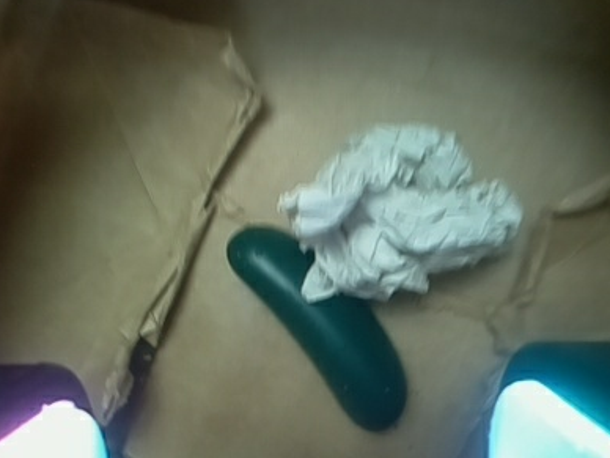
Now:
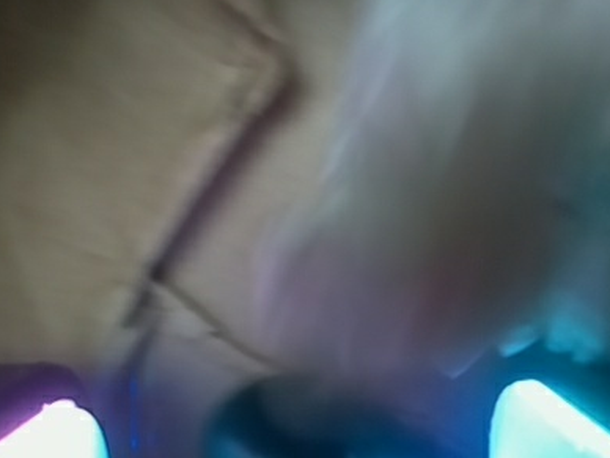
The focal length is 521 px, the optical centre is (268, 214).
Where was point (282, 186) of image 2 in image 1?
[264, 147]
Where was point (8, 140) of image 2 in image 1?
[143, 138]
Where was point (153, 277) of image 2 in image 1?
[212, 190]
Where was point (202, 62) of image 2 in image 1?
[229, 100]
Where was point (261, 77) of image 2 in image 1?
[254, 105]
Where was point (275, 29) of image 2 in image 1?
[259, 86]
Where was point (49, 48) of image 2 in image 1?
[161, 98]
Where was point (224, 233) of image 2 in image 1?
[241, 168]
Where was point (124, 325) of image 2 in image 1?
[200, 211]
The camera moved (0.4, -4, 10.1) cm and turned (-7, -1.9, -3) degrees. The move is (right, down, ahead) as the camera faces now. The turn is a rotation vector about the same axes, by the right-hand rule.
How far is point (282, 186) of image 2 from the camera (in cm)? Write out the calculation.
In image 1: (264, 147)
Lens distortion: small
Without the rotation = (264, 147) rotated by (7, 1.9, 3) degrees = (287, 81)
Disparity in y = 81 − 186 = -105 px
Pixels from centre = 81 − 214 = -133 px
Depth = (focal length × move down − pixels from centre × move ahead) ÷ disparity = (521 × (-4) − (-133) × 10.1) ÷ (-105) = (-2084 − (-1343.3)) ÷ (-105) = -740.7 ÷ (-105) = 7.1 cm
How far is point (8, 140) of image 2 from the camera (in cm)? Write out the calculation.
In image 1: (143, 138)
Lens distortion: small
Without the rotation = (143, 138) rotated by (7, 1.9, 3) degrees = (164, 66)
Disparity in x = 164 − 8 = 156 px
Pixels from centre = 164 − 268 = -104 px
Depth = (focal length × move right − pixels from centre × move ahead) ÷ disparity = (521 × 0.4 − (-104) × 10.1) ÷ 156 = (208.4 − (-1050.4)) ÷ 156 = 1258.8 ÷ 156 = 8.1 cm
